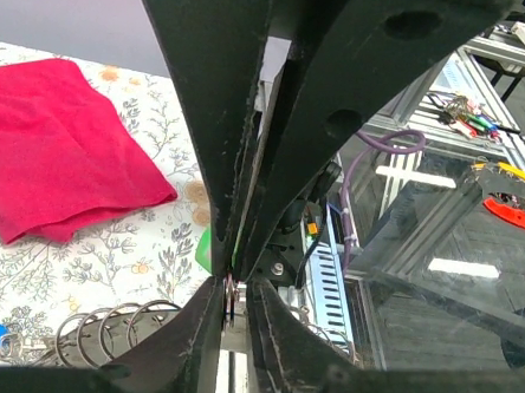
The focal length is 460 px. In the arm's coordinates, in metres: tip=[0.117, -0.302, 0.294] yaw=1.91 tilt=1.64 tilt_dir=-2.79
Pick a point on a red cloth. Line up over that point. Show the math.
Red cloth: at (46, 158)
Where the gripper would land: (231, 286)
Offset right in the picture ≈ -0.160 m
Offset up in the picture ≈ 0.320 m
Picture right, in the arm's axes = (cos(yaw), sin(yaw)) = (cos(1.91), sin(1.91)) = (-0.333, 0.943)
Picture up, in the arm's axes = (-sin(yaw), cos(yaw)) = (-0.943, -0.333)
Move = offset right · picture right + offset up · picture up = -0.160 · (-0.333, 0.943) + 0.320 · (-0.943, -0.333) = (-0.248, -0.257) m
New position = tip + move = (0.117, -0.302) + (-0.248, -0.257) = (-0.131, -0.559) m
Length of the move = √((-0.248)² + (-0.257)²) = 0.357 m
Lined up to begin with (within 0.02 m)? 0.357 ≥ 0.02, so no
